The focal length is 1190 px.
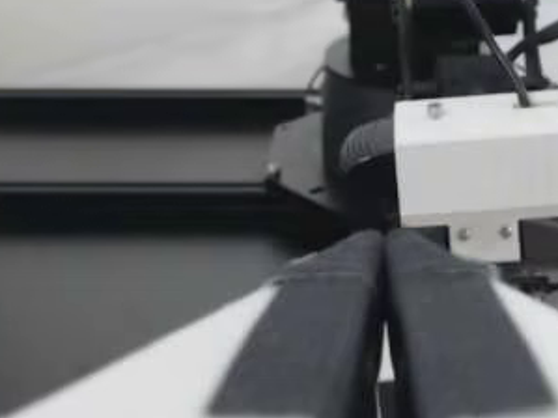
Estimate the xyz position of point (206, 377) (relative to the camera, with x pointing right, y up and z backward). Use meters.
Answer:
(-0.005, -0.011, -0.077)

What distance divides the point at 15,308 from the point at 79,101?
241 millimetres

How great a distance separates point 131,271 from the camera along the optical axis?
0.703 metres

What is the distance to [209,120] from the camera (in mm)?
871

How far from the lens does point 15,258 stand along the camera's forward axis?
0.725 m

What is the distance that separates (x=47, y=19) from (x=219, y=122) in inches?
6.34

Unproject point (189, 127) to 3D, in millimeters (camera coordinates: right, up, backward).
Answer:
(-63, 58, -859)

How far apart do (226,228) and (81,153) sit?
0.146 metres

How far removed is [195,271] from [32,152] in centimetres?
20.0

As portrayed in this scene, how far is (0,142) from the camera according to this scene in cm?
85.5

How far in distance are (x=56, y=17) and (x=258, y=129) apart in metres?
0.188

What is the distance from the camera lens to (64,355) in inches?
24.91

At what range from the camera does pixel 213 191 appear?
0.750 metres

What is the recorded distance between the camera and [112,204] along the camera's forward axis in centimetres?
75.8

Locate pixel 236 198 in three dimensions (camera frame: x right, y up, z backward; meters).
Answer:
(-0.026, 0.006, -0.750)

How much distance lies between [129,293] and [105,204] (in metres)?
0.096

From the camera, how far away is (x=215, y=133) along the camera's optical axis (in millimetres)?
850

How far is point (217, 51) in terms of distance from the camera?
92.7cm
